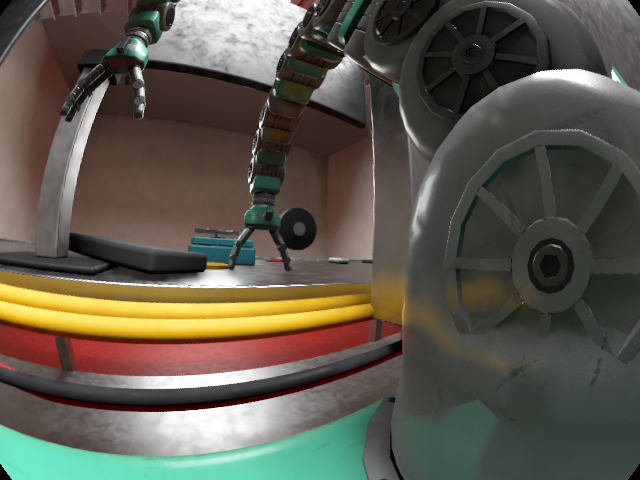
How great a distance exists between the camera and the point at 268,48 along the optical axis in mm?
543

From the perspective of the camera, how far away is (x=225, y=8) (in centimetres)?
44.9

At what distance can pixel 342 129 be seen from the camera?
208.52 inches

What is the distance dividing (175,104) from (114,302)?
5.499 metres

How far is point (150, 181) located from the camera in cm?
425.6

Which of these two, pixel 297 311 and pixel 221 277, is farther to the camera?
pixel 221 277

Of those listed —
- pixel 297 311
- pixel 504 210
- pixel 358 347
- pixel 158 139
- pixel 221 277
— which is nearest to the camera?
pixel 504 210

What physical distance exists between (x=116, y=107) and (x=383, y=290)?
20.918 ft

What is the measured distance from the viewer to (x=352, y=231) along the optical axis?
5938 millimetres

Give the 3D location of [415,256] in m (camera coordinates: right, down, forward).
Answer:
(0.030, 0.005, 0.069)

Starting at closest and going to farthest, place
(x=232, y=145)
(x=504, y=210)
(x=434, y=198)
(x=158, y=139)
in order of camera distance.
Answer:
(x=504, y=210) < (x=434, y=198) < (x=158, y=139) < (x=232, y=145)

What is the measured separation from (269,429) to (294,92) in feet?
3.374

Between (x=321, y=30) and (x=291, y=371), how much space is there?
135.2 cm

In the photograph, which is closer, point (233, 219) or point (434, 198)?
point (434, 198)

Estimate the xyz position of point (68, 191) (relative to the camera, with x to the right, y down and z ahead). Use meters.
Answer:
(-0.463, -0.089, 0.247)

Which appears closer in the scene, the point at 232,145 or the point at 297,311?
the point at 297,311

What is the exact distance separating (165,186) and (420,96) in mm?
5769

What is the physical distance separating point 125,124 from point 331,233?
20.670ft

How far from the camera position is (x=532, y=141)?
32 mm

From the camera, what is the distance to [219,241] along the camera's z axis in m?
0.687

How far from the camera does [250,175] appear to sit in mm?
558

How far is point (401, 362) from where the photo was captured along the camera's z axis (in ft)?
4.055

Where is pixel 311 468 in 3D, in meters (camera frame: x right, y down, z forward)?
(-0.004, 0.095, 0.065)
